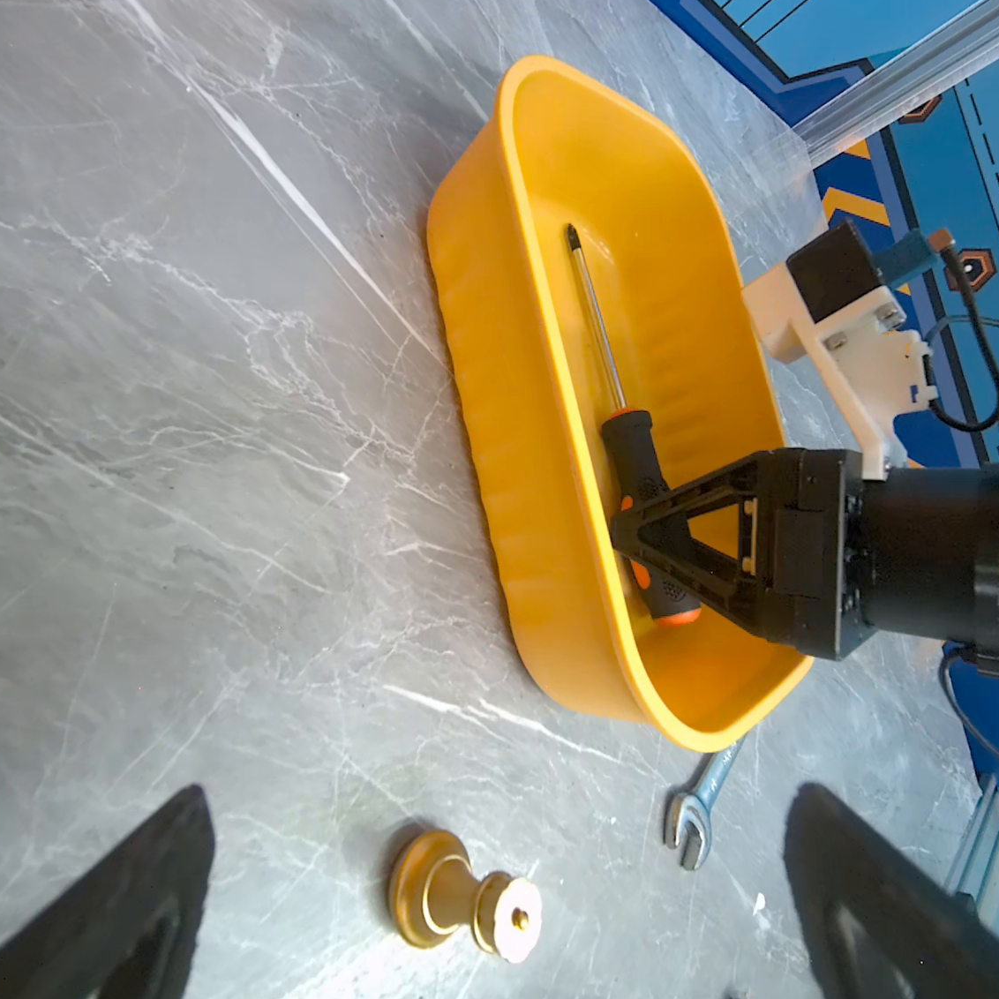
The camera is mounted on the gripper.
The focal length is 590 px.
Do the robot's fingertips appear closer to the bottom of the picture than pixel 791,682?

Yes.

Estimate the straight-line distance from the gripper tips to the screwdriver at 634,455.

Estimated at 21.7 centimetres.

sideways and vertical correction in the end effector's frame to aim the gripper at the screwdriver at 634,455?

It's 6.5 centimetres to the right and 3.2 centimetres down.

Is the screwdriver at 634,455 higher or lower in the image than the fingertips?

The screwdriver at 634,455 is higher in the image.

